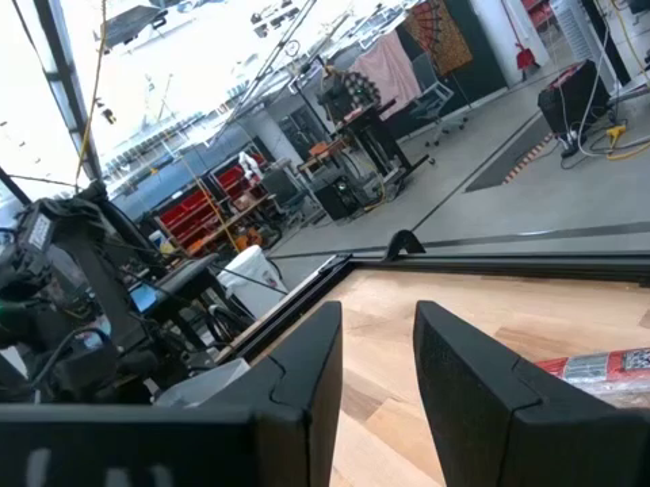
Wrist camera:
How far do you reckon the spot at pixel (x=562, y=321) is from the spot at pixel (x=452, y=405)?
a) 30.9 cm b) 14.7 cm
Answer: a)
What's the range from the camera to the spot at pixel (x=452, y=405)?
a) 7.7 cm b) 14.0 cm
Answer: a)
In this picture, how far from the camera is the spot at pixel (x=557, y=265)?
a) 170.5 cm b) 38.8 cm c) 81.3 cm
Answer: b)
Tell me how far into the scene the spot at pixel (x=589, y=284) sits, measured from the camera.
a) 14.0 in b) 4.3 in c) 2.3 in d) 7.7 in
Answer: a)
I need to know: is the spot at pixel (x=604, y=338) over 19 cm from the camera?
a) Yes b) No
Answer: a)
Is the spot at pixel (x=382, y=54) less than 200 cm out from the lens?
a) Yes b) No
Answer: b)
